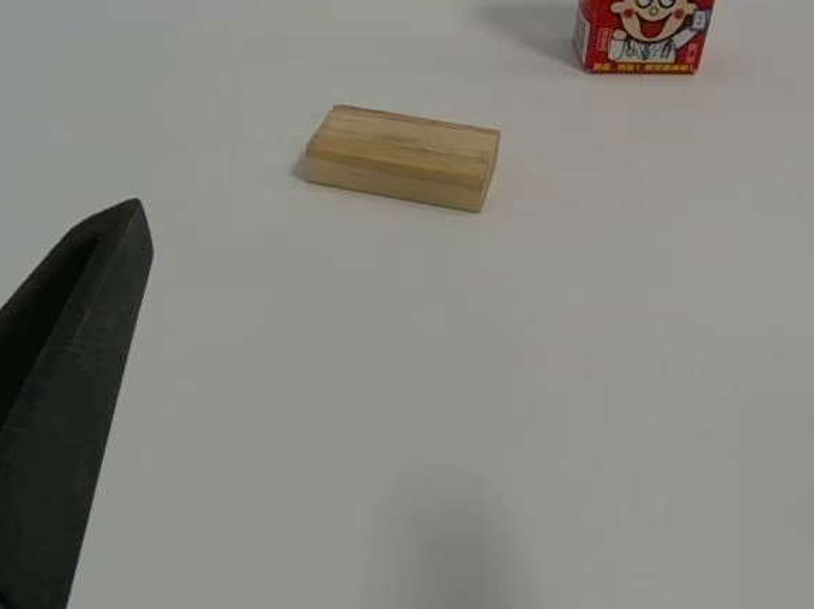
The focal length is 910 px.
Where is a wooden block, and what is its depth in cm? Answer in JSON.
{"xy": [402, 158], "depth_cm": 30.0}
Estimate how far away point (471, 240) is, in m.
0.29
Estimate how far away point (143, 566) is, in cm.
20.3
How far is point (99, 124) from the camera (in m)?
0.34
